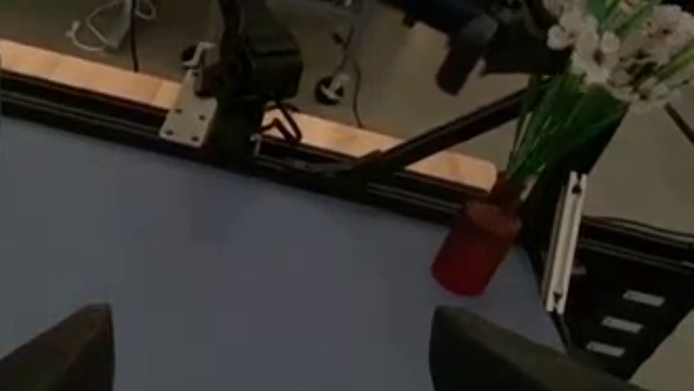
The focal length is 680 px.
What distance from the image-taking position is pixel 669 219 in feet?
9.33

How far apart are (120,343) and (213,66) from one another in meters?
0.34

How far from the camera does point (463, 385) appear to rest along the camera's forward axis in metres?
0.10

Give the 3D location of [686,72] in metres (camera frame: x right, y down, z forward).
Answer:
(0.237, -0.087, 0.539)

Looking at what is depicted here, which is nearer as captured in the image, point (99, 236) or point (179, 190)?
point (99, 236)

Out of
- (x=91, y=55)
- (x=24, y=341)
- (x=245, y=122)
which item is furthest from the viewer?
(x=91, y=55)

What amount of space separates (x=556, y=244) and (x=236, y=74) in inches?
15.19

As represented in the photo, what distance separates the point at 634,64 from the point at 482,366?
20.27 inches

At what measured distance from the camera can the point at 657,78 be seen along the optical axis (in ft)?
1.78

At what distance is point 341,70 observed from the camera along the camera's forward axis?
10.397ft

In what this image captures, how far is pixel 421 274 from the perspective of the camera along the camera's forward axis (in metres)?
0.73

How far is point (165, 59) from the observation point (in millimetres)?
2776

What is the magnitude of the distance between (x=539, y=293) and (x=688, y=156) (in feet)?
9.82

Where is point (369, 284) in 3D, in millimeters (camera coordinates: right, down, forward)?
(19, 89, 689)

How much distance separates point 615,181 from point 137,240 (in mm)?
2656

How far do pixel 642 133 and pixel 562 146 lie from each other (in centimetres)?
309.0

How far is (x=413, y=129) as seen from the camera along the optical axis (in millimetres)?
2904

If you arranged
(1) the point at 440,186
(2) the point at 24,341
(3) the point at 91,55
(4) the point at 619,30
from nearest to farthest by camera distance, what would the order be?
(2) the point at 24,341
(4) the point at 619,30
(1) the point at 440,186
(3) the point at 91,55

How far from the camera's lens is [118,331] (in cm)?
53.5

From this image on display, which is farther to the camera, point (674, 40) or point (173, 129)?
point (173, 129)

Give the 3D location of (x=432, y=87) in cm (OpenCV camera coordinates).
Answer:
(37.6, -50.2, 332.2)

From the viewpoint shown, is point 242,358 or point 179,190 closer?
point 242,358

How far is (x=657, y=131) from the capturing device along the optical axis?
140.74 inches
